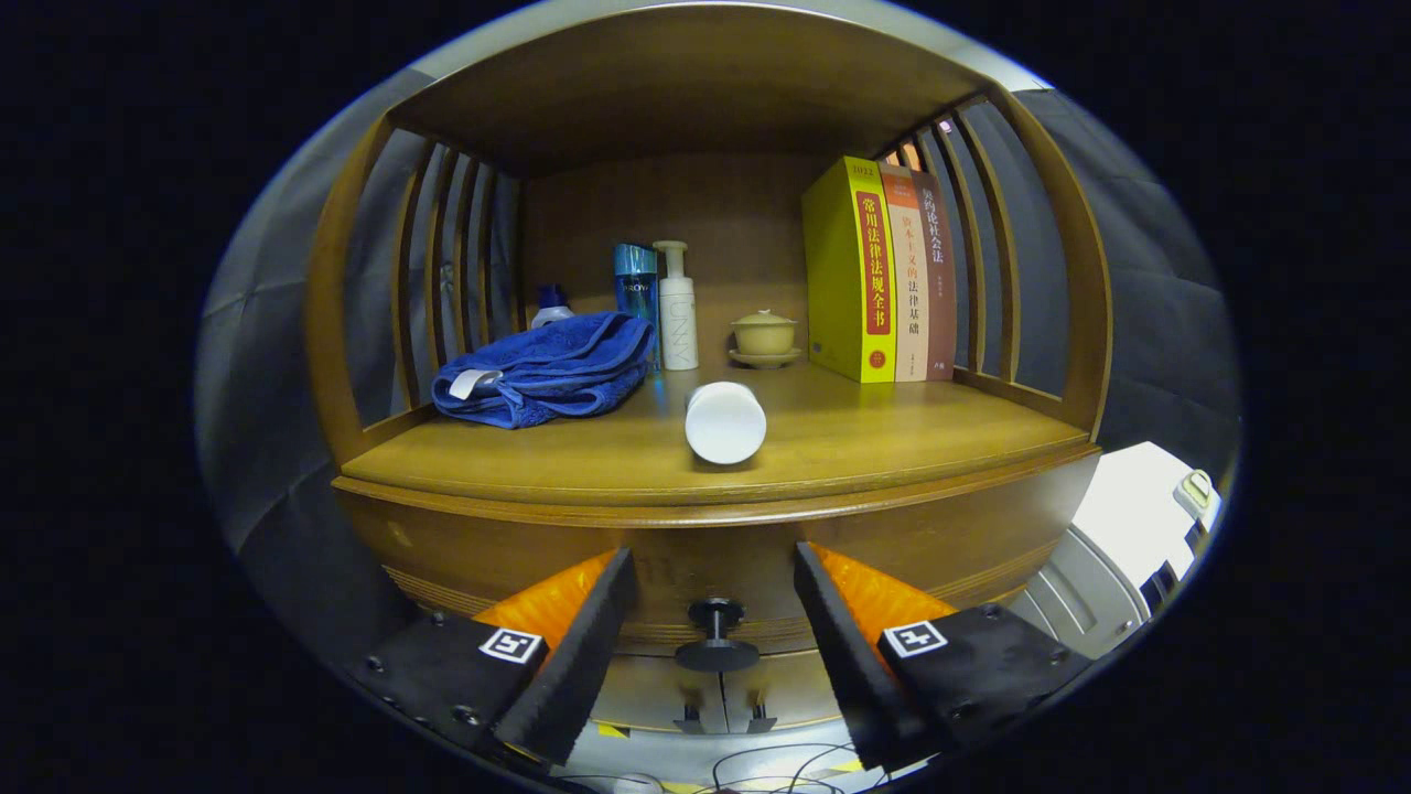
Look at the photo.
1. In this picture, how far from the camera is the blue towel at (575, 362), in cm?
26.2 centimeters
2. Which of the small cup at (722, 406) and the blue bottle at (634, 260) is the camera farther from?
the blue bottle
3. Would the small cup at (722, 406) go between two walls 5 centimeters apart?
yes
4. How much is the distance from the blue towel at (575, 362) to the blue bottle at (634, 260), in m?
0.210 meters
